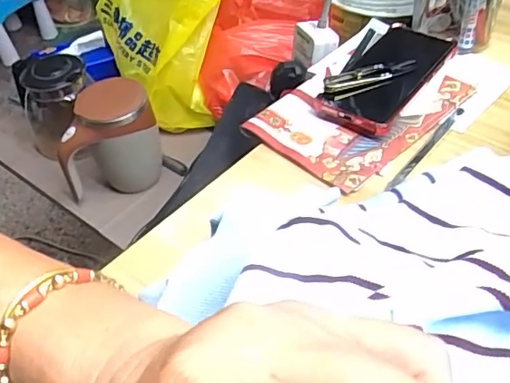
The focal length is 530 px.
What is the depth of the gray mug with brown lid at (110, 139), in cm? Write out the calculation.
Edges: (120, 77), (120, 192)
True size ≈ 15.1 cm
Size in pixels = 192 − 77 = 115 px
Distance = focal length × true size / size in pixels = 530 × 15.1 / 115 = 69.6 cm
